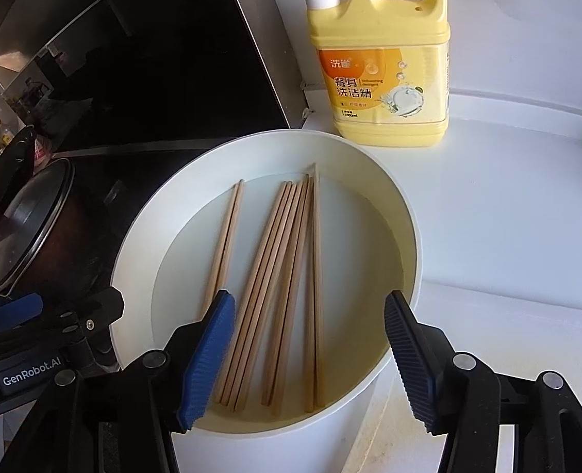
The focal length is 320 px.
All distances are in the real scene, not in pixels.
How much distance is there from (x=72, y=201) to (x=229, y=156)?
18.6 cm

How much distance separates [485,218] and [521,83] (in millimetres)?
193

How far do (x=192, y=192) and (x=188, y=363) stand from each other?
0.993 ft

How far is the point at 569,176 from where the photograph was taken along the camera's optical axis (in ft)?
0.867

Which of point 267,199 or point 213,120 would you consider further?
point 213,120

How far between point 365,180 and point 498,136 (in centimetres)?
20.8

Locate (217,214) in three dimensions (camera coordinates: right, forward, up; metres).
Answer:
(-0.085, 0.360, 0.025)

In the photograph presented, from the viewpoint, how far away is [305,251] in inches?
11.78

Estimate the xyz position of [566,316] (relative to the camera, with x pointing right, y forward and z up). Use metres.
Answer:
(0.240, 0.193, -0.074)

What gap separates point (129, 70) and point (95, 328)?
42.3cm

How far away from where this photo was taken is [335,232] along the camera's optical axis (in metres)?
0.301

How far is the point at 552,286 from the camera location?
0.219m

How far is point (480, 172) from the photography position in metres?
0.308

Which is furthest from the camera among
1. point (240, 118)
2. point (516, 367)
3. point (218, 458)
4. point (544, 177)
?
point (240, 118)

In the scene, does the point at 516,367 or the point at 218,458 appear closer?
the point at 516,367

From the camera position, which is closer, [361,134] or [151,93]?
[361,134]

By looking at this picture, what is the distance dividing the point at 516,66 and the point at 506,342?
1.030 ft

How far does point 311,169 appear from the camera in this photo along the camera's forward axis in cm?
33.9

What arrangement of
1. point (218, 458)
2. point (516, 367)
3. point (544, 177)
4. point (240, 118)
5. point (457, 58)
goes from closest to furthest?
point (516, 367)
point (218, 458)
point (544, 177)
point (457, 58)
point (240, 118)

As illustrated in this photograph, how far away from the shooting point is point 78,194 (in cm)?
29.5

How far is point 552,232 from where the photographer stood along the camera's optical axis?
24.3 centimetres

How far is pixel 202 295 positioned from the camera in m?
0.309

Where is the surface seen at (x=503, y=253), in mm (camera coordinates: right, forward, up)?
(202, 254, -18)
